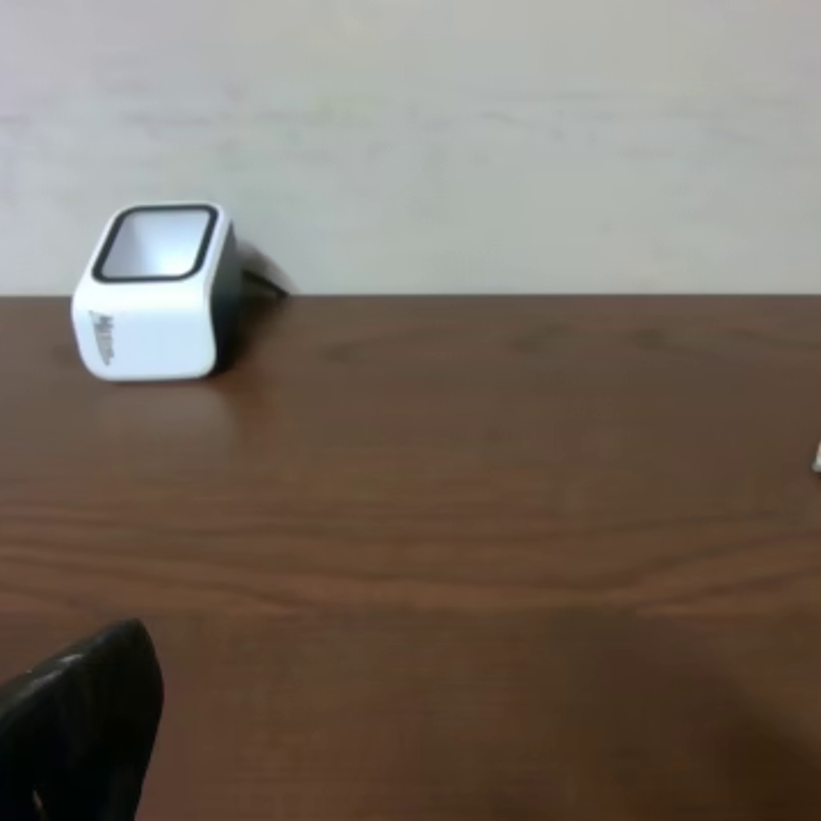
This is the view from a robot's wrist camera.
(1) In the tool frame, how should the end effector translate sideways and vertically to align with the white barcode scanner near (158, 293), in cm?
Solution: The alignment correction needed for the white barcode scanner near (158, 293) in the gripper's frame is 23.0 cm to the left and 5.6 cm down.
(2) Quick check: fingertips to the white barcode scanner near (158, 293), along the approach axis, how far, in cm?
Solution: The white barcode scanner near (158, 293) lies ahead of the gripper tips, along the gripper axis, by 37.8 cm.
